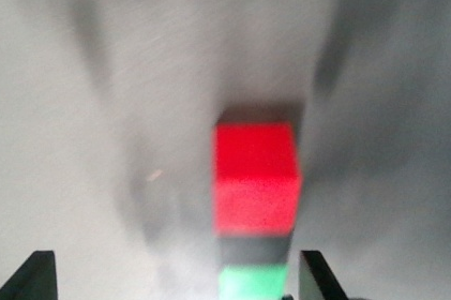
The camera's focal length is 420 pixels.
Query: Using a camera frame where z increases straight out from the lens, is the z value of the green cube at <259, 283> larger than that of the red cube at <256, 174>?
(A) no
(B) yes
Result: (B)
Query: Does the red cube at <256, 174> fail to be farther from the lens than the green cube at <259, 283>?
(A) no
(B) yes
Result: (B)
